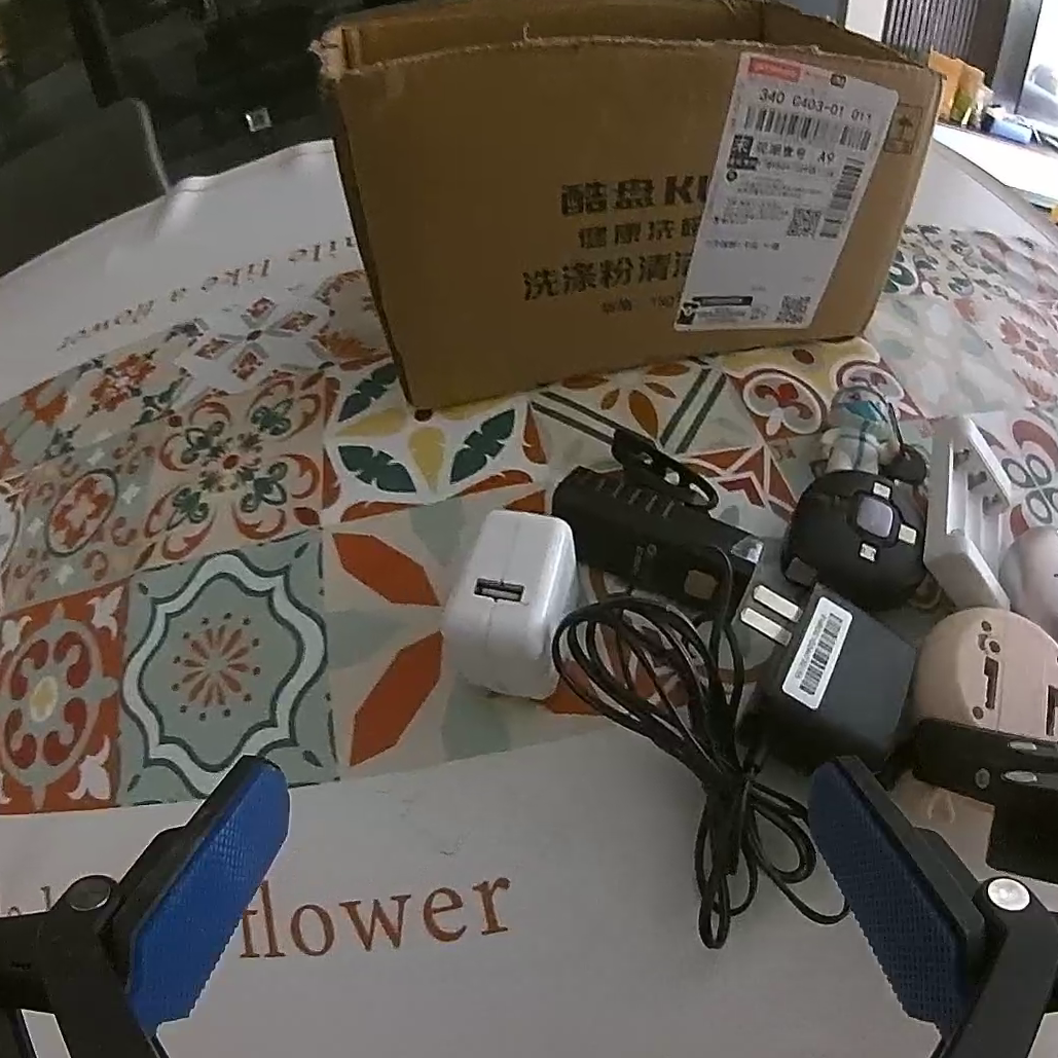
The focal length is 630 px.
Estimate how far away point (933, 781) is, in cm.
14.9
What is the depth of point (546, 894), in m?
0.17
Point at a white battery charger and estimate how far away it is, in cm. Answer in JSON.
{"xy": [517, 585], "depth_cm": 16.9}
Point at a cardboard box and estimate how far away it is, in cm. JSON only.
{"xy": [535, 149], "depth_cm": 16.7}
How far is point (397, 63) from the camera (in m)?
0.13
